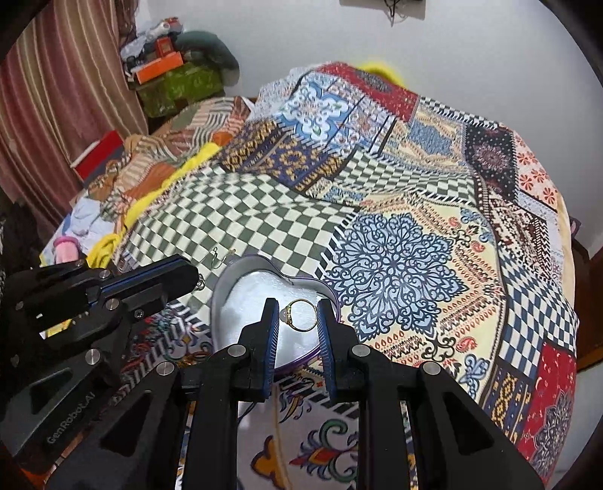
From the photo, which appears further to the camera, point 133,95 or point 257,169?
point 133,95

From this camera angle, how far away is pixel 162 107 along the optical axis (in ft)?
3.722

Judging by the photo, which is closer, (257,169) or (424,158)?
(257,169)

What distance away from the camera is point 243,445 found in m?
0.111

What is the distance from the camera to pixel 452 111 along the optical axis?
0.431m

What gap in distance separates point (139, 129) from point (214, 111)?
978mm

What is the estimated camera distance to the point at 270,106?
418mm

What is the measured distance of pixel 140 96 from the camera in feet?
3.527

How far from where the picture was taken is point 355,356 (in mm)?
73

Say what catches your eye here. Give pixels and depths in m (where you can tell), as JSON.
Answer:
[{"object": "small earring", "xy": [231, 252], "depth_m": 0.232}, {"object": "cluttered side table", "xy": [173, 75], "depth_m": 0.935}, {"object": "bedspread", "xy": [414, 226], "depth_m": 0.219}, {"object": "heart-shaped metal box", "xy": [241, 290], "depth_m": 0.189}, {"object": "gold ring", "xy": [301, 315]}]

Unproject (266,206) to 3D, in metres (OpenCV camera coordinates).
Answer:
(-0.032, -0.050, 0.268)

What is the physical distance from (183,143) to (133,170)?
229mm

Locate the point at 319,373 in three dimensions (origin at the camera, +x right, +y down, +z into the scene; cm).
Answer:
(2.0, 9.4, 15.8)

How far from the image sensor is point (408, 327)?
0.519 feet

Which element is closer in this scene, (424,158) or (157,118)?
(424,158)

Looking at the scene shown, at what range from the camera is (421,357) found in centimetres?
13.5

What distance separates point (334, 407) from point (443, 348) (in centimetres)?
8.8

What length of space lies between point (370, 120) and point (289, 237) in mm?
325
